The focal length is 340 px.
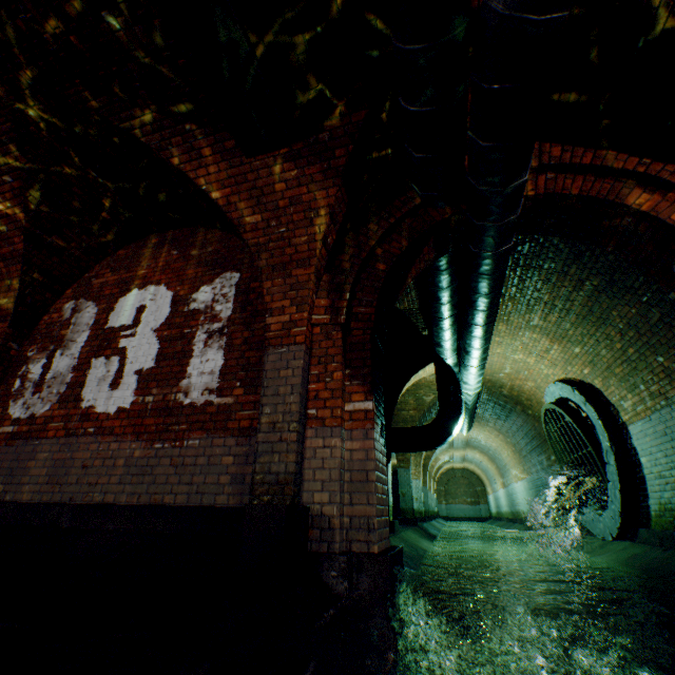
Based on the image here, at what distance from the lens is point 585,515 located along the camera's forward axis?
7.86m

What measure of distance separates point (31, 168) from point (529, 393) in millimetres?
12072

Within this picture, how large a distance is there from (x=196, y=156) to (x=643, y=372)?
7.25 m

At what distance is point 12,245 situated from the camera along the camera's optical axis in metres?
5.09

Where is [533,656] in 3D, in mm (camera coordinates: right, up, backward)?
(1378, -2247, -2377)

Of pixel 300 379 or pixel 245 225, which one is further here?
pixel 245 225

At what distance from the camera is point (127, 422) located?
409cm

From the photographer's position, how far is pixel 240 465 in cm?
341

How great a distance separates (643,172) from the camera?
11.2 ft

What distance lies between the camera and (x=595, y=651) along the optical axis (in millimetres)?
2494

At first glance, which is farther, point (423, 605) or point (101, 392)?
point (101, 392)

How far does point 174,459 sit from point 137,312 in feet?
7.87

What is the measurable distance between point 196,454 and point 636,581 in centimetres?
575

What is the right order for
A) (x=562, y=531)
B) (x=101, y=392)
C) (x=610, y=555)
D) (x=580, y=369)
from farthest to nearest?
1. (x=562, y=531)
2. (x=580, y=369)
3. (x=610, y=555)
4. (x=101, y=392)

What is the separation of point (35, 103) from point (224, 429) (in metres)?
4.32

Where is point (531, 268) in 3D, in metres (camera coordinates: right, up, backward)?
(3.39, 1.21, -5.92)

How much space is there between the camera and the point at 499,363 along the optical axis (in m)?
9.70

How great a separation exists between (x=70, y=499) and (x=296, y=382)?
118 inches

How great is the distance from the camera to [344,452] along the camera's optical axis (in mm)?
3203

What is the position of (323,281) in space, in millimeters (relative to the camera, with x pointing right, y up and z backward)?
(-168, 667, -3988)

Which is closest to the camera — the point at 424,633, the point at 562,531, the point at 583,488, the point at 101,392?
the point at 424,633

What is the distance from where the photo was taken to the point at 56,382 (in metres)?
4.77
